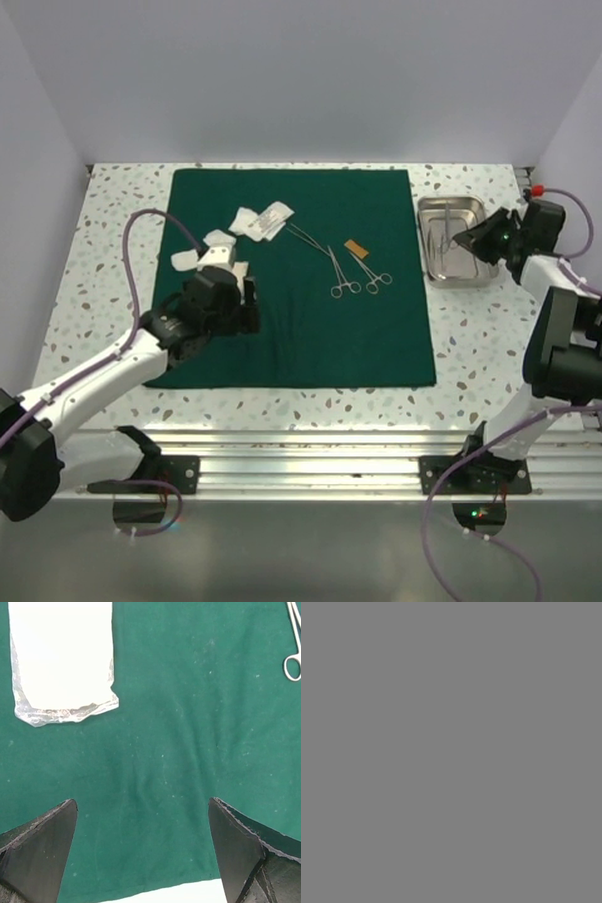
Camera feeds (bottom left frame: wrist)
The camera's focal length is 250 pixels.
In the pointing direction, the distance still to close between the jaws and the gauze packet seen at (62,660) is 13.2 cm.
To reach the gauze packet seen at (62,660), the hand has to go left.
